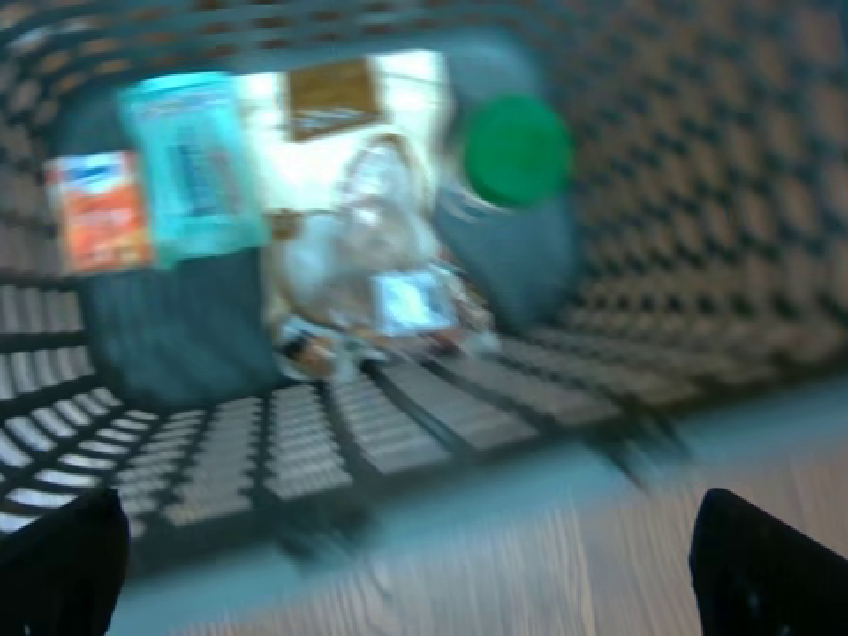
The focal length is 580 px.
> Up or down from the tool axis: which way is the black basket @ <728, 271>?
down
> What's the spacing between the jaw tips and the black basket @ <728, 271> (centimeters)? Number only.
28.7
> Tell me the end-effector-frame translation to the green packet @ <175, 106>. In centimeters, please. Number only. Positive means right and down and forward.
-13.9, -3.2, +32.9
